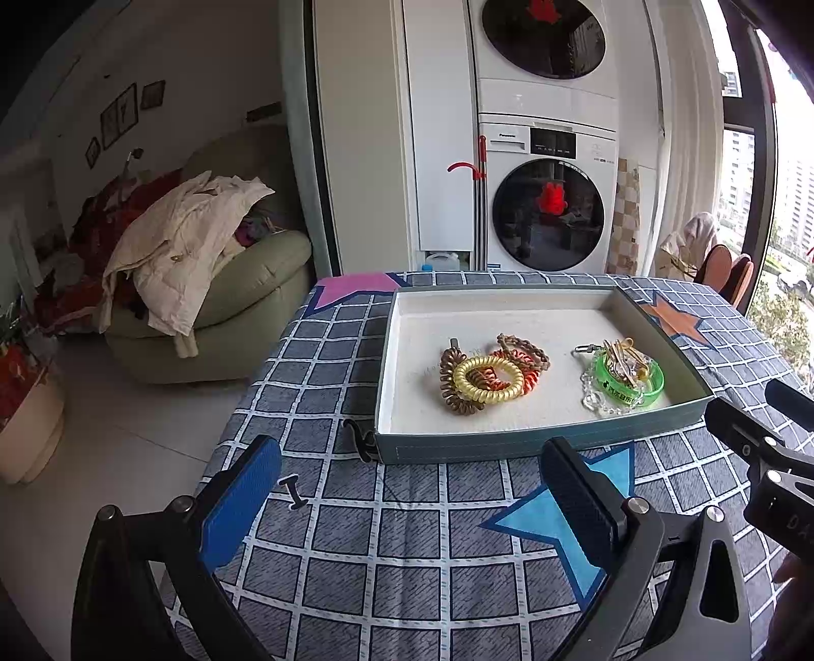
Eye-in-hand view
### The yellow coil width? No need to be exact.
6 cm or so.

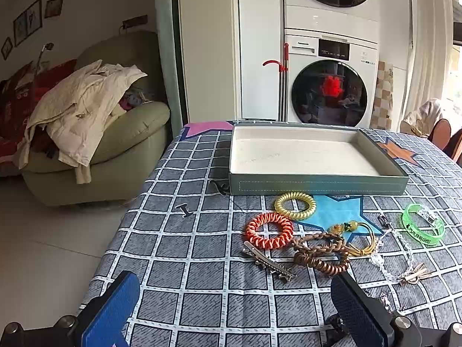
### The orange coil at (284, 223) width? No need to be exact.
5 cm or so.

